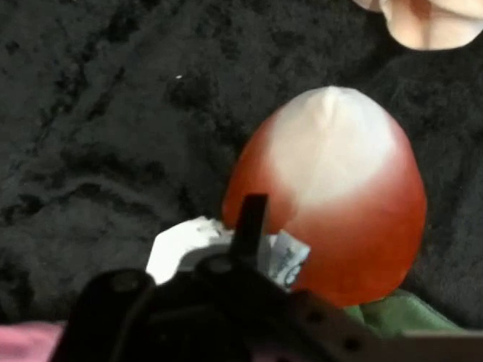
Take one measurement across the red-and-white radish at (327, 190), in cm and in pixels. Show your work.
Physical size ~ 7.4 cm
Edges: (261, 124), (408, 271)
Apparent size = sqrt((408 - 261)**2 + (271 - 124)**2) = 208 px
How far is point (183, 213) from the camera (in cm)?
23.4
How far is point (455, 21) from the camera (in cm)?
19.9
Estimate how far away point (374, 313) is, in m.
0.25
